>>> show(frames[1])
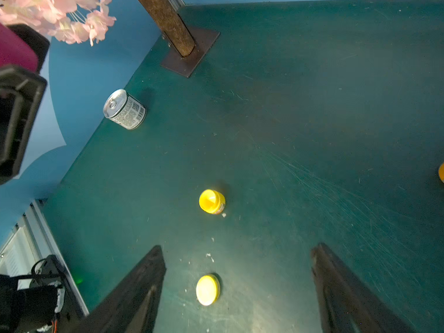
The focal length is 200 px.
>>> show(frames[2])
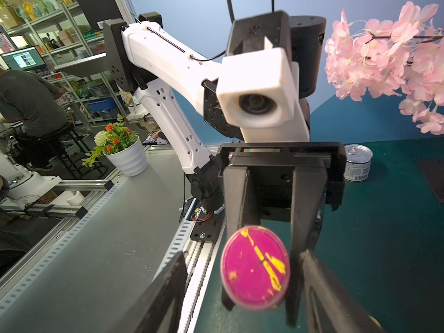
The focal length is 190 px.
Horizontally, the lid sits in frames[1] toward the left.
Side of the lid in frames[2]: right.
